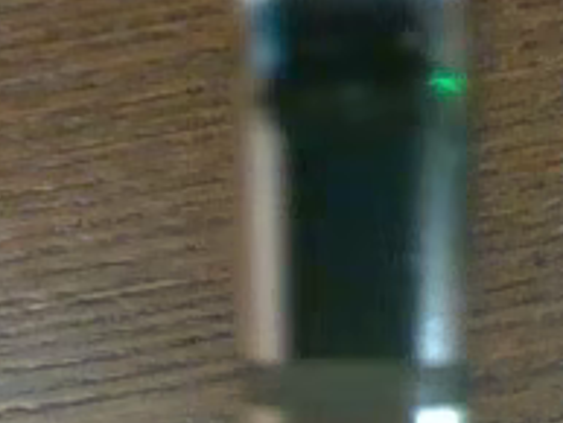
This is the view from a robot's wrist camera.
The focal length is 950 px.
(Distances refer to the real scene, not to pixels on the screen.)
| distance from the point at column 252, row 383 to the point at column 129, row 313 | 0.016 meters |
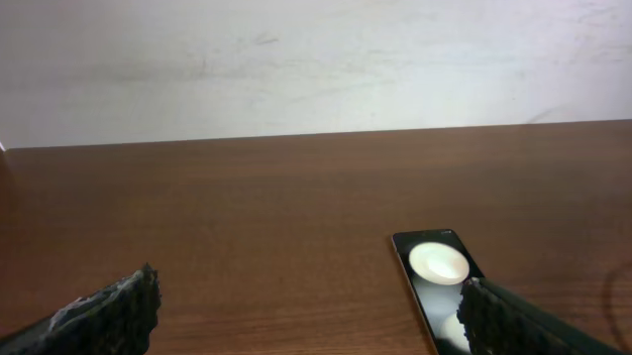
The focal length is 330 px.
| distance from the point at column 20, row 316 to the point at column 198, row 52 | 0.426 meters |
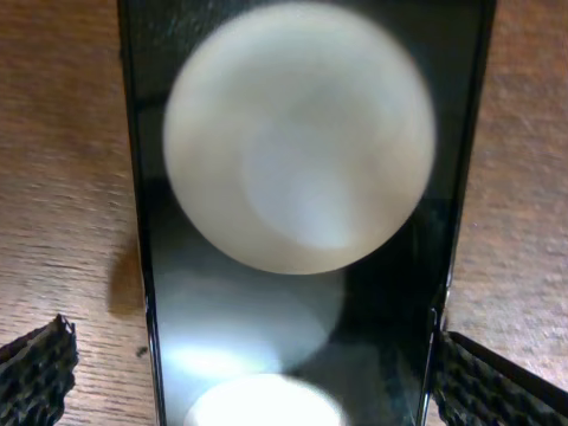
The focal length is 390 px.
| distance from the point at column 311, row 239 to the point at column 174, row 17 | 0.057 meters |
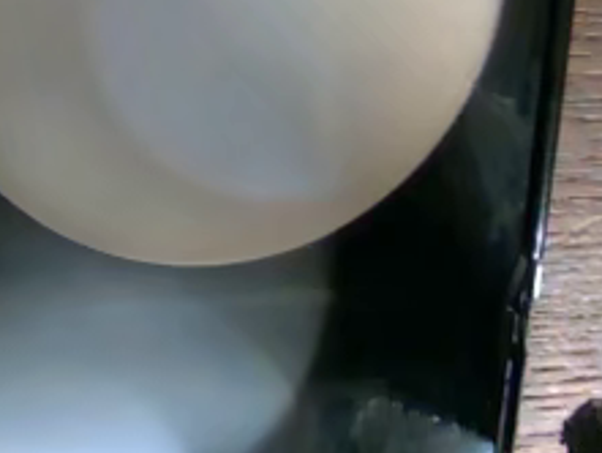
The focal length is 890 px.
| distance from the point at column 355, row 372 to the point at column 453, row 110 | 0.031 meters |
